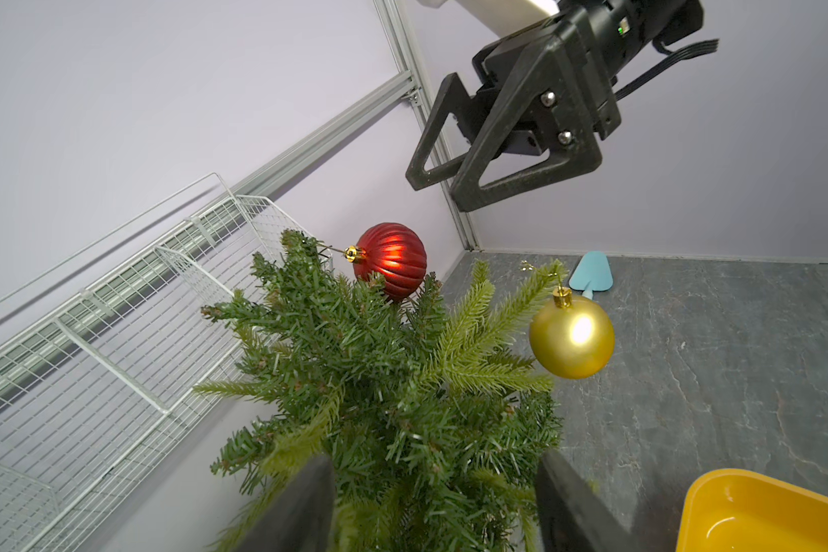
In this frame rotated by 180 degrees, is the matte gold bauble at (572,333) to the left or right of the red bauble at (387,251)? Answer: left
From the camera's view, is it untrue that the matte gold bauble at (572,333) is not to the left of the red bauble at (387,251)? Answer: no
